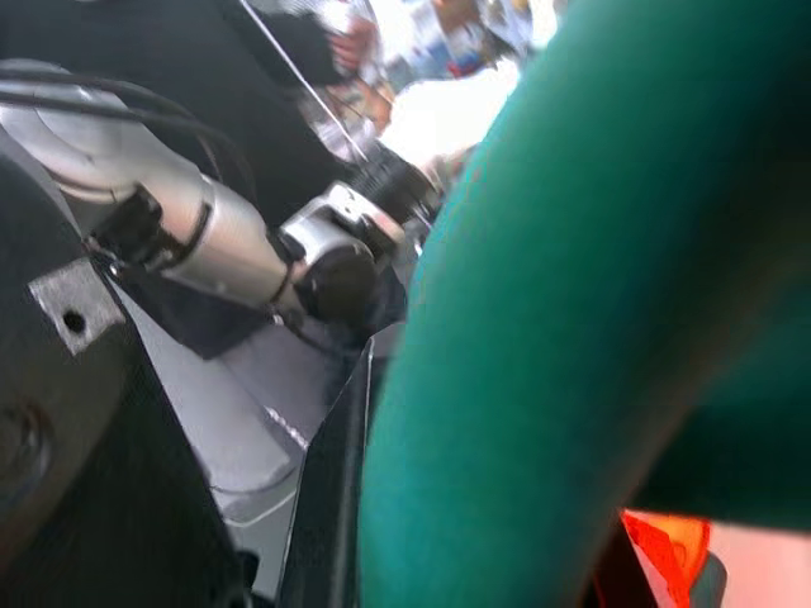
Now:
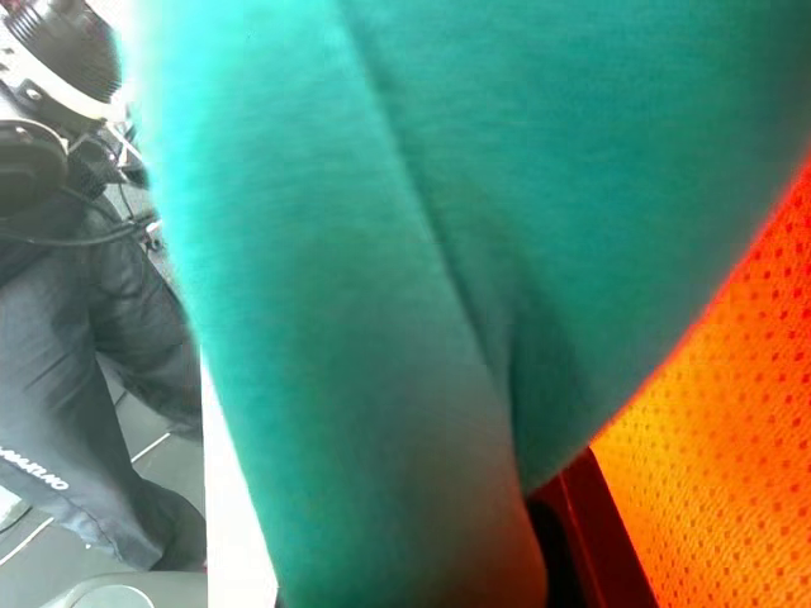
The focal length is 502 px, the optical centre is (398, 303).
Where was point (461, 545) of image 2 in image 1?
out of view
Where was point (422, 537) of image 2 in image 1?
out of view
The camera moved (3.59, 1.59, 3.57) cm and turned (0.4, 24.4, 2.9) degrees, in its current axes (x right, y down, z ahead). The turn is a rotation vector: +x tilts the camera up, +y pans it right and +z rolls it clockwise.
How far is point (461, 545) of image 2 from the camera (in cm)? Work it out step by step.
Match in image 1: out of view, so can't triangulate
Depth by eye ≈ 5.6 cm
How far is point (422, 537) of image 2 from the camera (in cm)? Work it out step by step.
Match in image 1: out of view, so can't triangulate
Depth by eye ≈ 5.5 cm
